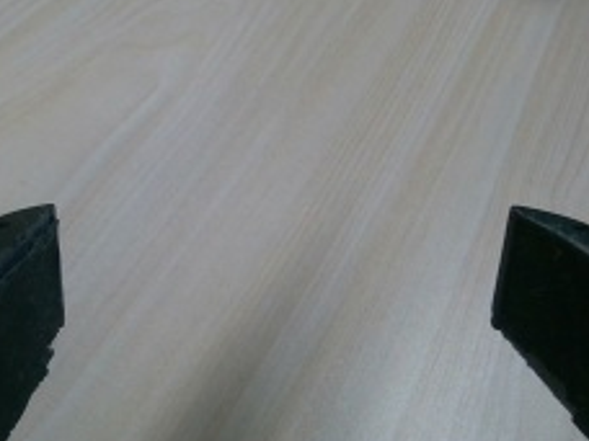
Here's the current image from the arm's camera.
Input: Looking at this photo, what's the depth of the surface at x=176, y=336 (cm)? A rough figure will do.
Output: 16 centimetres
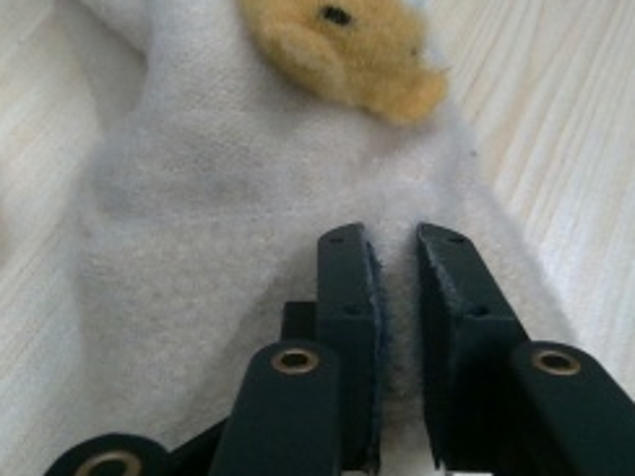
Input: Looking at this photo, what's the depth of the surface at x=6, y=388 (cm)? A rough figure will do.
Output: 12 centimetres
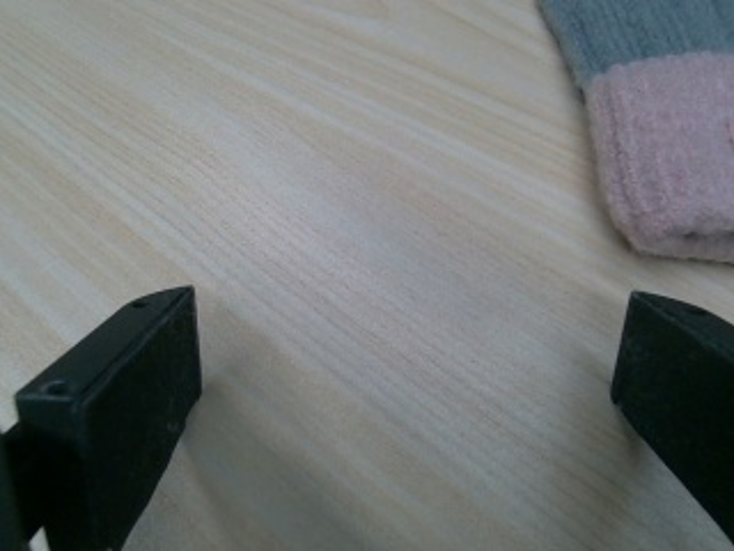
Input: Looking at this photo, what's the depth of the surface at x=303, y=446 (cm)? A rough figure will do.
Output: 10 centimetres
